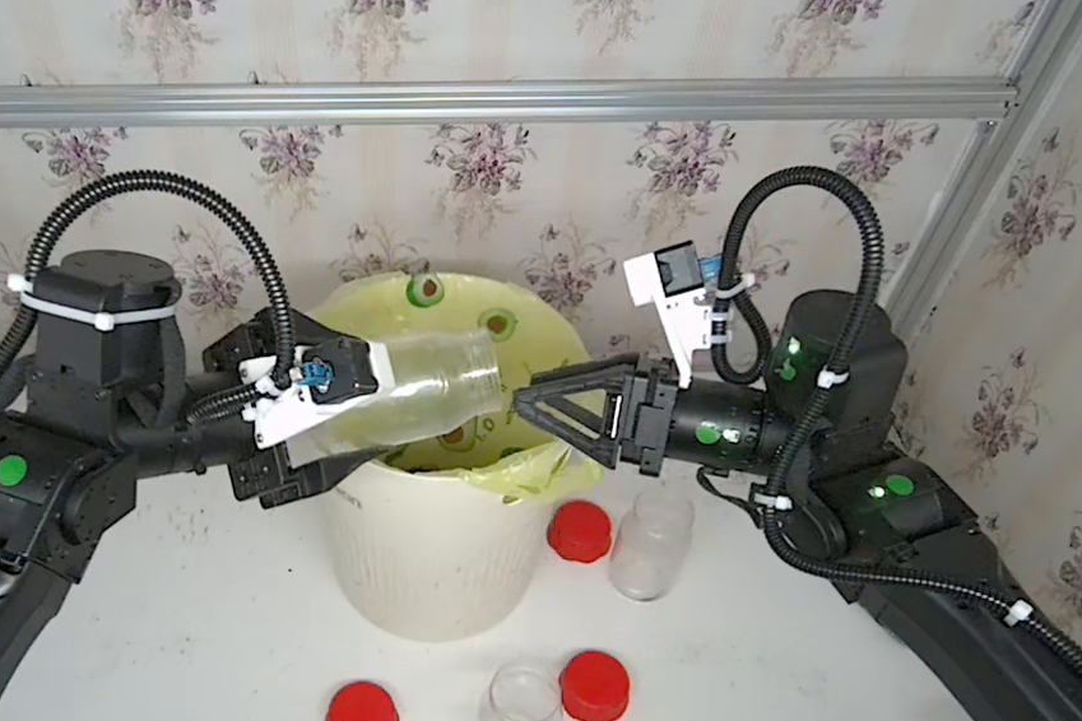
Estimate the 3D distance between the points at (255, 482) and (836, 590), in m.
0.359
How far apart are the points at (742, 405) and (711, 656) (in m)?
0.456
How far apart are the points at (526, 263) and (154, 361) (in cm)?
75.3
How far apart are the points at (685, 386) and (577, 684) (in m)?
0.426
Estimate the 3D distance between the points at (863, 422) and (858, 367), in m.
0.049
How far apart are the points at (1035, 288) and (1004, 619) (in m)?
0.682
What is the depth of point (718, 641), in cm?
98.1
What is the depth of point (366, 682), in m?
0.940
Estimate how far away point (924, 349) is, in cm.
119.8
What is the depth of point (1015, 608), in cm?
47.1
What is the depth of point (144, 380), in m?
0.490
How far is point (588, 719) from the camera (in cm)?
92.0
